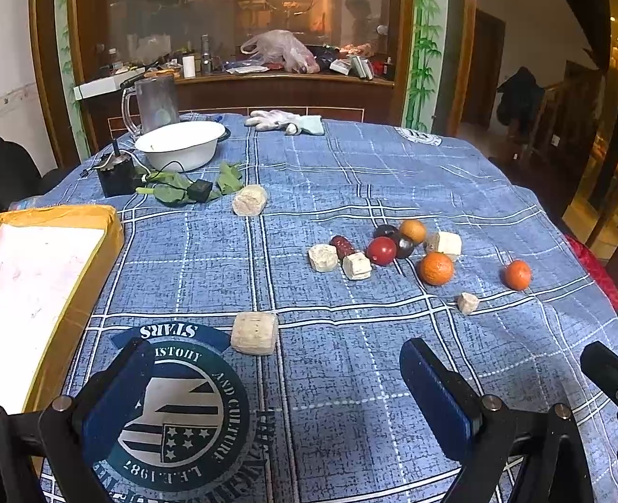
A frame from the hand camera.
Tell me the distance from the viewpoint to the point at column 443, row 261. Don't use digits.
twenty-seven centimetres
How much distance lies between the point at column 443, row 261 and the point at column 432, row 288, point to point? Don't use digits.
three centimetres
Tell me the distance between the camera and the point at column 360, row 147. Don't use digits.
fifty-four centimetres
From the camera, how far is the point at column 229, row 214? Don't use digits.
thirty-four centimetres
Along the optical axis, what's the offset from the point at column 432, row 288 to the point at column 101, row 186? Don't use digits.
ten centimetres
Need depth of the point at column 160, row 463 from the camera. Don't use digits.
thirteen centimetres
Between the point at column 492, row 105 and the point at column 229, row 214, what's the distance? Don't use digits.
four hundred ninety-six centimetres
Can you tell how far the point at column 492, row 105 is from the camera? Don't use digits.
three hundred fifty-seven centimetres
